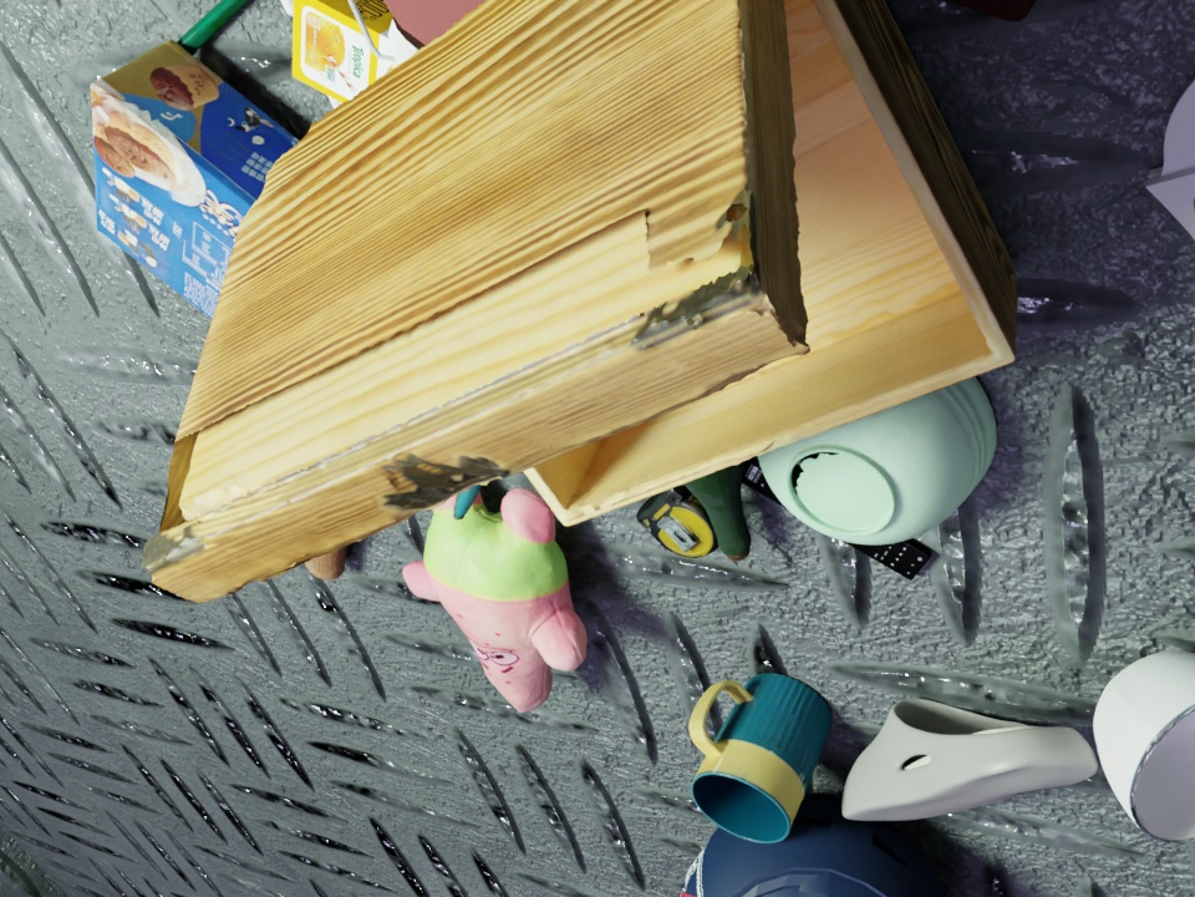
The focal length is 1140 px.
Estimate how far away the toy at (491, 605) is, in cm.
93.5
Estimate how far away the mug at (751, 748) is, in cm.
90.2
